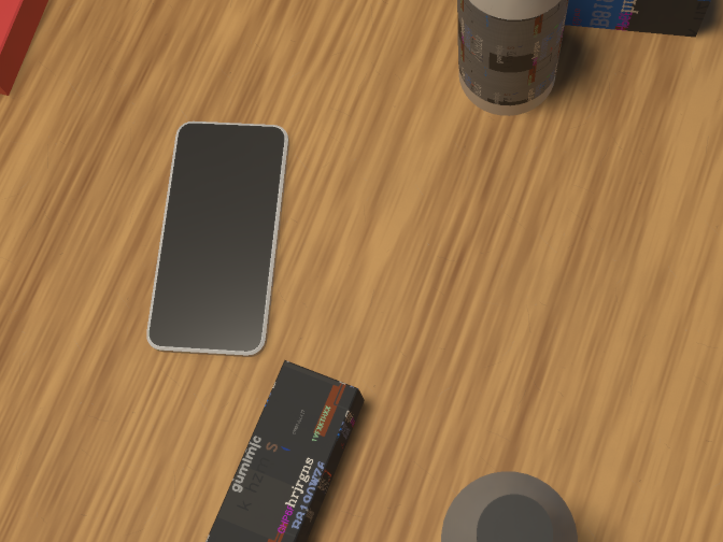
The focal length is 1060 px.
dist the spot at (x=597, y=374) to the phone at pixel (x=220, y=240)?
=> 24.3 cm
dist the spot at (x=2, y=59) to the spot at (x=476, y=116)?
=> 30.6 cm
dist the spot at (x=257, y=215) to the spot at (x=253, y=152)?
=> 4.3 cm
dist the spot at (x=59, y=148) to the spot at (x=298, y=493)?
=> 28.3 cm
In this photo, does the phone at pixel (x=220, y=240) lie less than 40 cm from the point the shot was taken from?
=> no
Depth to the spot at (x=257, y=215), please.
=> 66.1 cm
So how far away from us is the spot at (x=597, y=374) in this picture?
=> 62.0 cm
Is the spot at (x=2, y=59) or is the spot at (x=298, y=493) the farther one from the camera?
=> the spot at (x=2, y=59)
